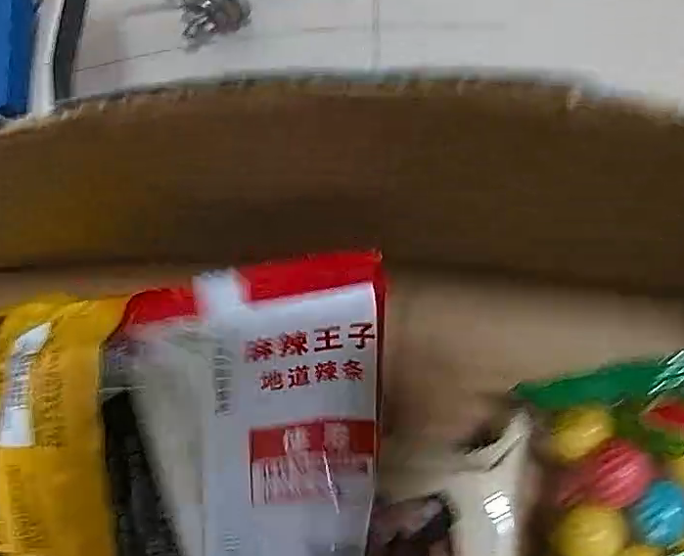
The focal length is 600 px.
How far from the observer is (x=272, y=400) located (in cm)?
12.0

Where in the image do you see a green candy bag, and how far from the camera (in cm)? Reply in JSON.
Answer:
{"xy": [633, 513], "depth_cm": 13.0}

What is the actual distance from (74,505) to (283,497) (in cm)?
7.7

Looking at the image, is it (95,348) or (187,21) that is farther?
(187,21)

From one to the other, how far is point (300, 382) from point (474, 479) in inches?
2.18

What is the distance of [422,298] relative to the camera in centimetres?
17.9

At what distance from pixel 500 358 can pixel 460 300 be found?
0.021 m

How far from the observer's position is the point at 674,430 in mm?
140

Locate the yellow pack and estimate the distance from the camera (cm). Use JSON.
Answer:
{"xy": [46, 472], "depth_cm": 15.5}

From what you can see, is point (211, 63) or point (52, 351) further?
point (211, 63)

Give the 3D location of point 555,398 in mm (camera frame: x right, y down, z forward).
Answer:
(58, 30, 155)

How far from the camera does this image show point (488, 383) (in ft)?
0.560

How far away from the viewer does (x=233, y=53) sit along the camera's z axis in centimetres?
99.9

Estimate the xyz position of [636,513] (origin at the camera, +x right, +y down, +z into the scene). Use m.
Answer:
(0.076, 0.054, 0.130)

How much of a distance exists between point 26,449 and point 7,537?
3.2cm

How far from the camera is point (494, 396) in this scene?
0.170m

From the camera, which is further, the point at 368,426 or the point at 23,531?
the point at 23,531

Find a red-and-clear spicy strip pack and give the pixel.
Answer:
(290, 454)

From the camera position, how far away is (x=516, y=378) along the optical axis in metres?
0.169

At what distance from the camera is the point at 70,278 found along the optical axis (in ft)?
0.690
